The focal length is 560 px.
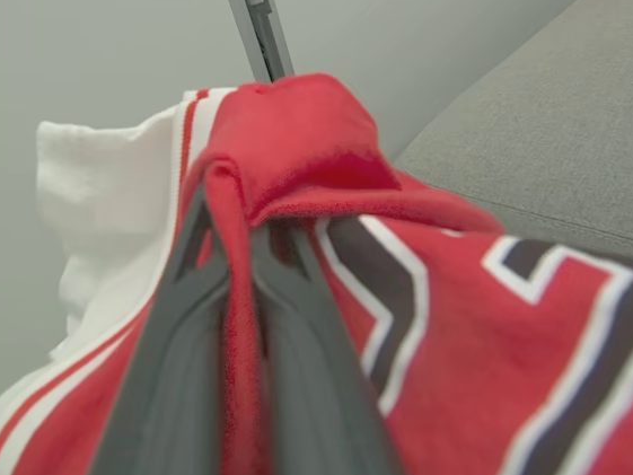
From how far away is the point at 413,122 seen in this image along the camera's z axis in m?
1.031

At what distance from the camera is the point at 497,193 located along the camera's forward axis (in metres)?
0.510

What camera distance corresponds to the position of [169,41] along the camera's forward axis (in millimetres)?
634

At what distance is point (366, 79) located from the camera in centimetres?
90.6

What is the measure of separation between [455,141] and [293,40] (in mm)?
325

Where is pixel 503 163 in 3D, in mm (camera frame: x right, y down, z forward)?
(175, -71, 525)

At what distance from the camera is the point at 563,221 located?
0.466m

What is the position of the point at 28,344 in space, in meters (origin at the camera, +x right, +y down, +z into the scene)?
(-0.329, 0.124, 0.619)

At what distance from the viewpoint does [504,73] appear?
0.663m

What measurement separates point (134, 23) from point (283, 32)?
23.7 cm

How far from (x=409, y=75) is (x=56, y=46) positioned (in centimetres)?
63.9

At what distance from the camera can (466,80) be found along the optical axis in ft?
3.673

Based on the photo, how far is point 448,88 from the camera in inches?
42.78

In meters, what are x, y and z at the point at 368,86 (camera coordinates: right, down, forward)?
(0.089, -0.256, 0.913)

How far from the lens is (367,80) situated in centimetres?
91.1
